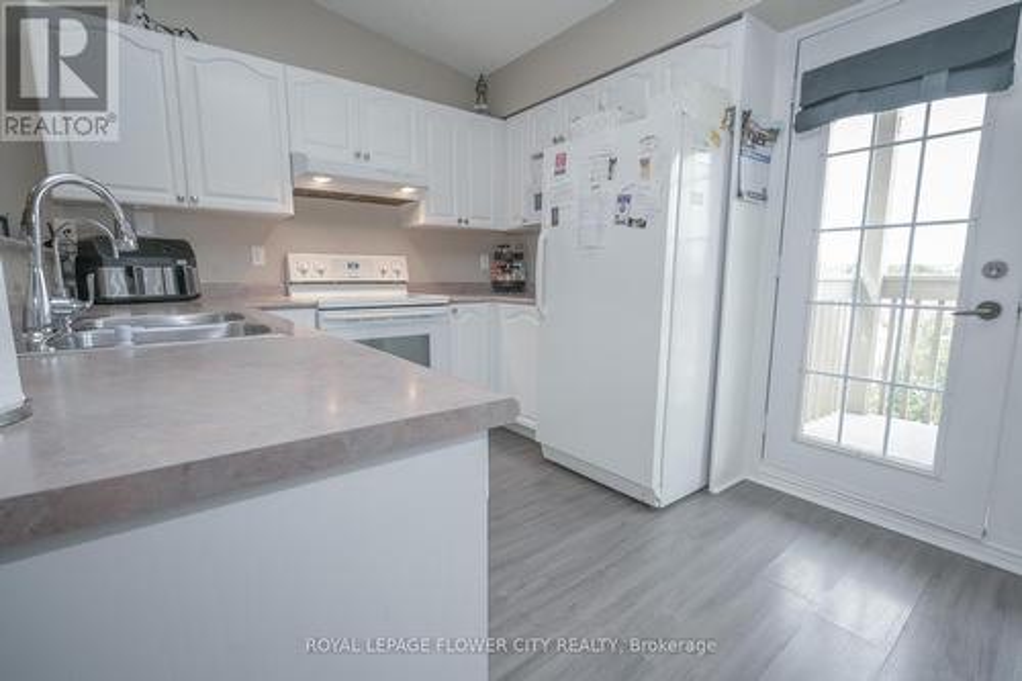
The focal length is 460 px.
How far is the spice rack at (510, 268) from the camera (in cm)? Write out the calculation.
Edge pixels: (508, 243), (508, 293)
Real size: about 38.7 cm
Apparent size = 293 - 243 = 50 px
Distance from the camera = focal length * real size / apparent size = 460 * 38.7 / 50 = 356.0 cm
